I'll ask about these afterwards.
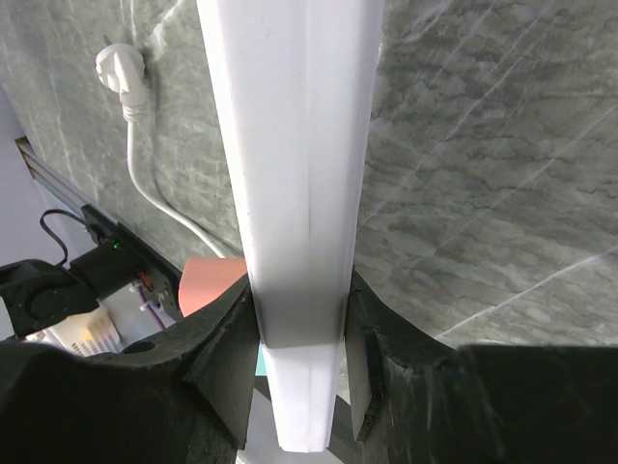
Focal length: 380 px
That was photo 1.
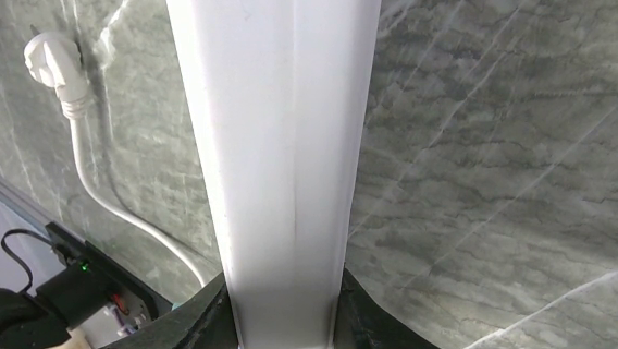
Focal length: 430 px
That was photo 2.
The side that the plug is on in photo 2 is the left.
